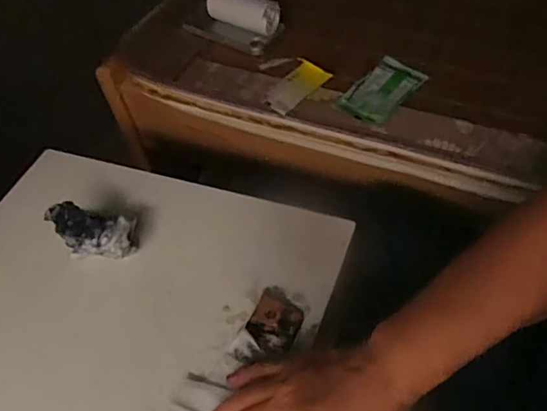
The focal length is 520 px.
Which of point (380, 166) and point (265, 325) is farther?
point (380, 166)

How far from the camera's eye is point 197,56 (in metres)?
0.708

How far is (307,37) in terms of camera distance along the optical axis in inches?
29.25

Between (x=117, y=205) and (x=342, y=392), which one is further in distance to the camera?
(x=117, y=205)

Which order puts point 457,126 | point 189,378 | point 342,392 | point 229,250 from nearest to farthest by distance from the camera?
point 342,392
point 189,378
point 229,250
point 457,126

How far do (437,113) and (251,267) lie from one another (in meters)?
0.288

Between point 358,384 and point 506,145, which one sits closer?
point 358,384

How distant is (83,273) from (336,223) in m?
0.272

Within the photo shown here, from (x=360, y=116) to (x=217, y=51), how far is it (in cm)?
23.3

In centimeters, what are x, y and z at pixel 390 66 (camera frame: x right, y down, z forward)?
(14.8, -17.7, 64.9)

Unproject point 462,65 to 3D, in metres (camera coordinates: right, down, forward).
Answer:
(0.251, -0.186, 0.677)

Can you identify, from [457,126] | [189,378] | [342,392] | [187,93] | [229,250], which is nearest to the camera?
[342,392]

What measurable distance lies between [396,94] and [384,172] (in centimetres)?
9.5

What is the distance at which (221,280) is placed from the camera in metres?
0.507

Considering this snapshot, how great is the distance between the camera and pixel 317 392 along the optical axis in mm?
353

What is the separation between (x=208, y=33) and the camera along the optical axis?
0.740 metres

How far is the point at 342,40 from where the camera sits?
0.731m

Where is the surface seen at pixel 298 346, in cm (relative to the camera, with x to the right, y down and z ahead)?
(2.2, 12.1, 43.9)

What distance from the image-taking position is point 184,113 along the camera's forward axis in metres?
0.721

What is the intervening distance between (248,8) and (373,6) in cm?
17.1

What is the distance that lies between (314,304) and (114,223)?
21.8 centimetres

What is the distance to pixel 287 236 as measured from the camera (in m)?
0.523

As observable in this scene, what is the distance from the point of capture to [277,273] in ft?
1.632
